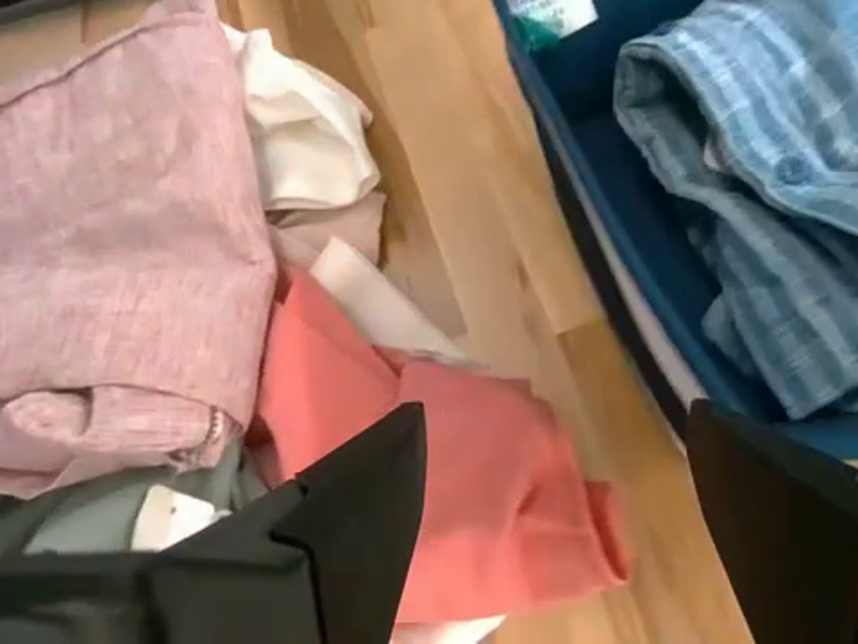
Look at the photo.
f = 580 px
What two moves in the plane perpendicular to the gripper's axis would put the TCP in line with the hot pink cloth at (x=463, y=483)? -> Left by 3.0 centimeters; down by 8.6 centimeters
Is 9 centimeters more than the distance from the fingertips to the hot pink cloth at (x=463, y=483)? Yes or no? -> No
